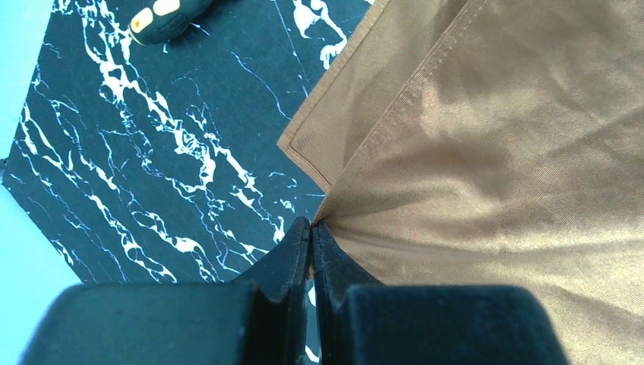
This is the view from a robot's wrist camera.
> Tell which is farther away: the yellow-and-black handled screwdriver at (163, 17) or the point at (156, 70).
The point at (156, 70) is farther.
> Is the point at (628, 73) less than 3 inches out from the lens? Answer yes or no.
No
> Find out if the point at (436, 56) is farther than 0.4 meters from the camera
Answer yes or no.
No
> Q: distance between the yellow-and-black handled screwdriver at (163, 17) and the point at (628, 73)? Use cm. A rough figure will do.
Approximately 26 centimeters.
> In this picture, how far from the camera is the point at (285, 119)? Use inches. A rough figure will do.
I'd estimate 9 inches.
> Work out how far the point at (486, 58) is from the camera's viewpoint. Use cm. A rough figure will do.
Roughly 17 centimeters from the viewpoint.
